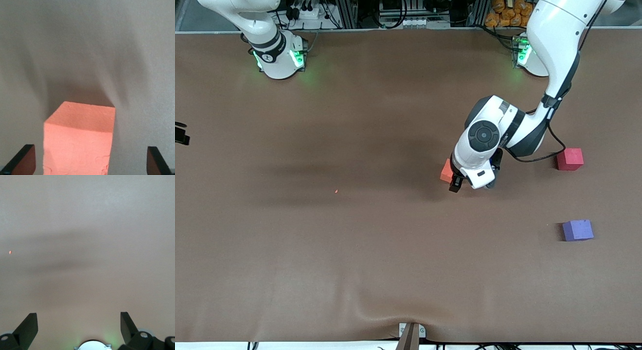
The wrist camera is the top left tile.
Could you tell me how far apart the block @ (78,146) and the surface at (96,19) really are?
About 12.4 cm
What's the range from the camera to the surface at (117,47)?
About 19.5 cm
Farther one, the block @ (78,146) or the surface at (96,19)?
The surface at (96,19)
Estimate depth: the surface at (134,18).
About 18.5 cm
What's the camera depth reading for the surface at (62,98)?
About 21.9 cm
Measured from the camera, is the surface at (46,133) farther than the surface at (52,94)?
No
